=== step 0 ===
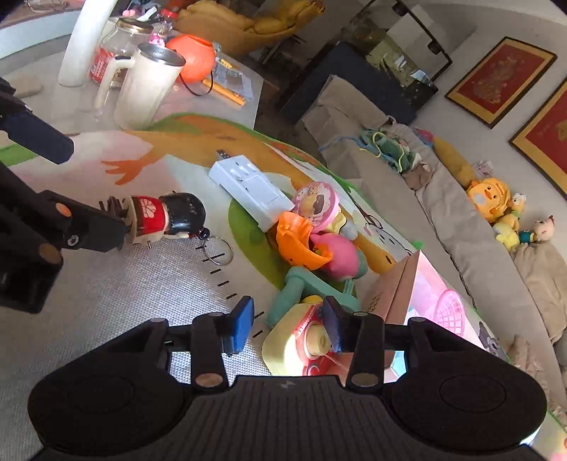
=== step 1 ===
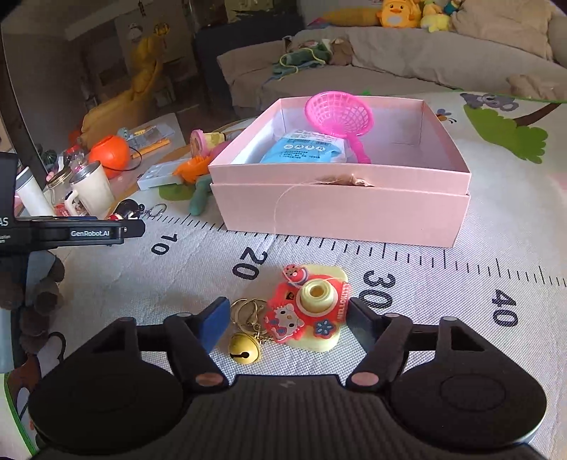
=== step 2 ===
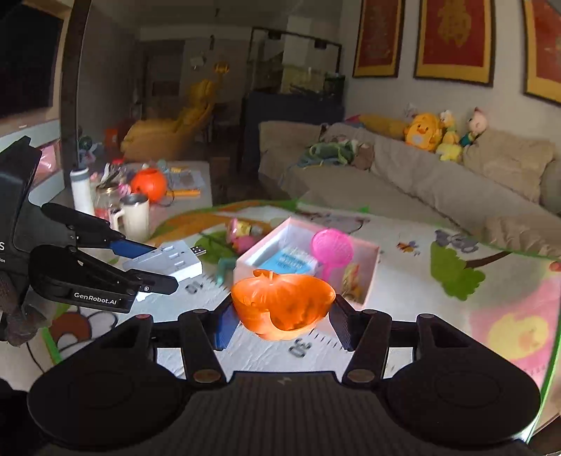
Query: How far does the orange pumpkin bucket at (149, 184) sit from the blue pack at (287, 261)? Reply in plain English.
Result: The distance from the blue pack at (287, 261) to the orange pumpkin bucket at (149, 184) is 0.72 meters.
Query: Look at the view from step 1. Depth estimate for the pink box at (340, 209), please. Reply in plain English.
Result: The pink box at (340, 209) has a depth from the camera of 0.19 meters.
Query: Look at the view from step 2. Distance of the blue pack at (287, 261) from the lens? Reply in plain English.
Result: The z-distance from the camera to the blue pack at (287, 261) is 0.44 meters.
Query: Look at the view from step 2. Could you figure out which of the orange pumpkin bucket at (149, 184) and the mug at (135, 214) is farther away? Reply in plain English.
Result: Of the orange pumpkin bucket at (149, 184) and the mug at (135, 214), the more remote from the camera is the orange pumpkin bucket.
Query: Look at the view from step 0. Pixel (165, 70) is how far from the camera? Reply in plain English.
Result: Pixel (165, 70) appears at a camera distance of 0.30 meters.
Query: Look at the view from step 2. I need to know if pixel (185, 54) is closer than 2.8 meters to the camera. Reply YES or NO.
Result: NO
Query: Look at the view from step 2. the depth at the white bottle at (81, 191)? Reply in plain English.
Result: Looking through the camera, the white bottle at (81, 191) is about 0.60 meters away.
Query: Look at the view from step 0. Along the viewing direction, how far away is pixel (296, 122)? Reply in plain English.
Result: Pixel (296, 122) appears at a camera distance of 2.02 meters.
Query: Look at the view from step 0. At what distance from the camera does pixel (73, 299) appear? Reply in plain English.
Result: The distance from the camera to pixel (73, 299) is 0.10 meters.
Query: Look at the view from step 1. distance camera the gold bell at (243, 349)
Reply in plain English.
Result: The camera is separated from the gold bell at (243, 349) by 0.13 meters.
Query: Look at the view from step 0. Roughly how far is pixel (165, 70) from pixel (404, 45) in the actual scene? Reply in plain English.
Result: The distance from pixel (165, 70) to pixel (404, 45) is 2.98 meters.
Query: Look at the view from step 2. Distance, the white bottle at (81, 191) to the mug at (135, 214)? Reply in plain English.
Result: The straight-line distance between the white bottle at (81, 191) and the mug at (135, 214) is 0.21 meters.
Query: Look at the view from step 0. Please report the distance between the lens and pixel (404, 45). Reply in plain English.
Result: The camera sees pixel (404, 45) at a depth of 2.11 meters.
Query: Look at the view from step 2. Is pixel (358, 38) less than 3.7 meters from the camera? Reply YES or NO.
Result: YES
